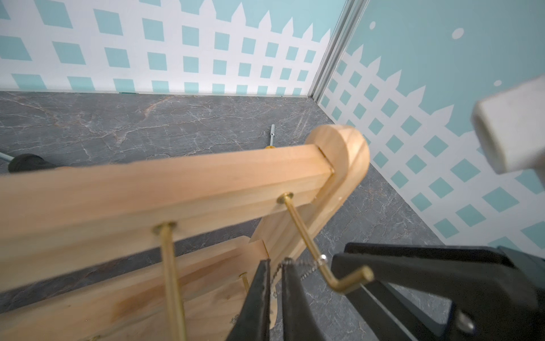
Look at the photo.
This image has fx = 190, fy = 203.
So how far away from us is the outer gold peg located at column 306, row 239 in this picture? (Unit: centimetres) 6.2
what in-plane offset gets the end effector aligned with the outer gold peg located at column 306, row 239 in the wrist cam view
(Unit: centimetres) right: 1.0, up: 4.0
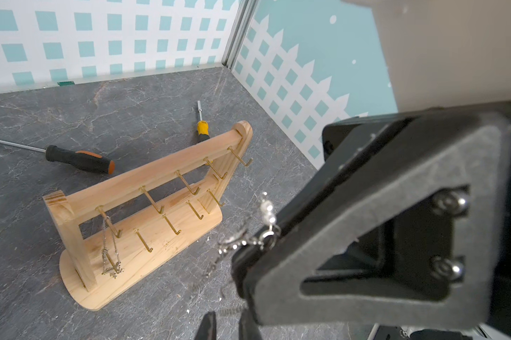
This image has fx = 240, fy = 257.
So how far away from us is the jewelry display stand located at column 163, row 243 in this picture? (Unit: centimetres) 37.0
